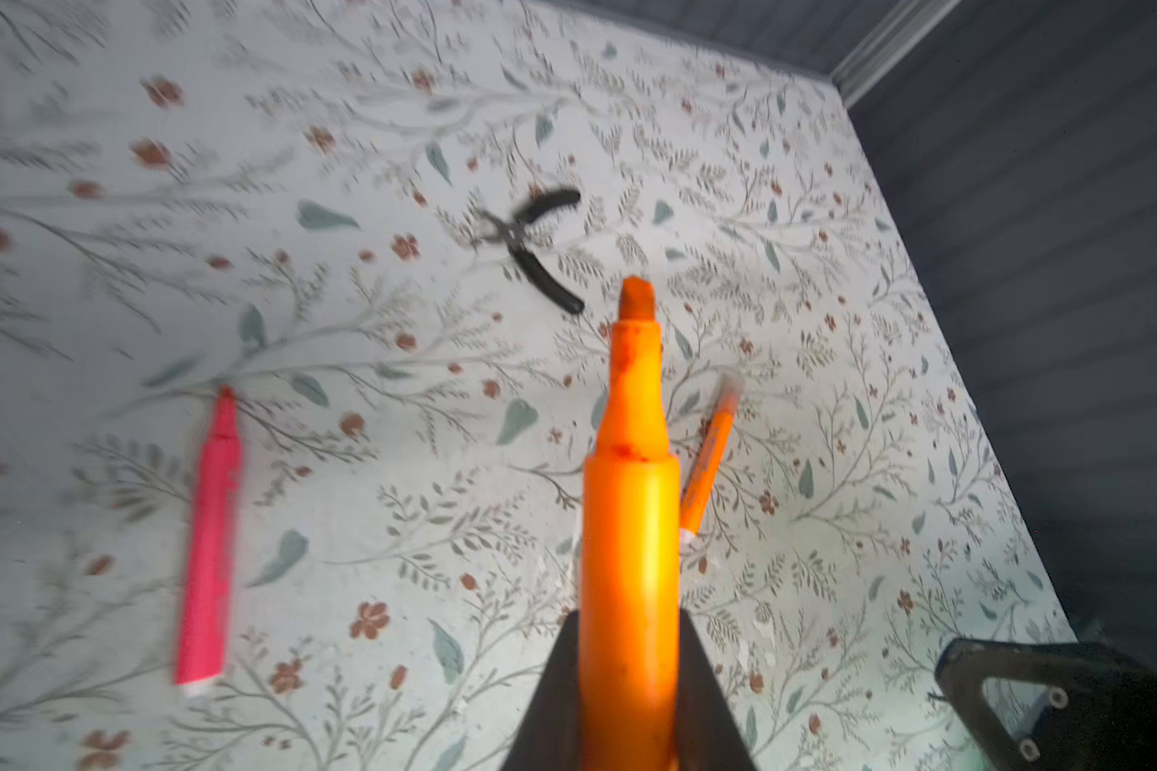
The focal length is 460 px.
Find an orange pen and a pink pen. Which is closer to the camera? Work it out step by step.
Orange pen: pixel (633, 472), depth ≈ 6.7 cm
Pink pen: pixel (204, 630), depth ≈ 19.0 cm
Compare the depths: 6.7 < 19.0
Answer: orange pen
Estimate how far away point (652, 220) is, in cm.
40.5
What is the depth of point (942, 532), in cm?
45.8
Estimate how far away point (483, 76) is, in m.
0.366
